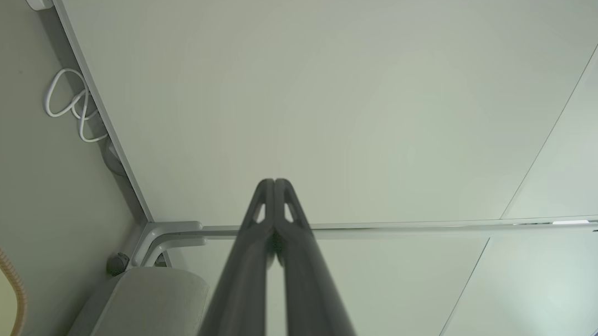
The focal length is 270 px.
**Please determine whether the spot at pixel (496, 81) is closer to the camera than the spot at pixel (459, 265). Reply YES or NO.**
YES

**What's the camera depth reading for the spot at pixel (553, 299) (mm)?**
1190

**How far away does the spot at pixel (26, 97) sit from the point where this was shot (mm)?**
513

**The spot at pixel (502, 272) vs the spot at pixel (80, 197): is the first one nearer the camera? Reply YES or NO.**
NO

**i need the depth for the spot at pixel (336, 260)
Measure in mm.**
1020

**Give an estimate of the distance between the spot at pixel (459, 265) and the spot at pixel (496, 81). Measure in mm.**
712

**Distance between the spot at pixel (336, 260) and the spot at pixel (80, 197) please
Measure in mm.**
844

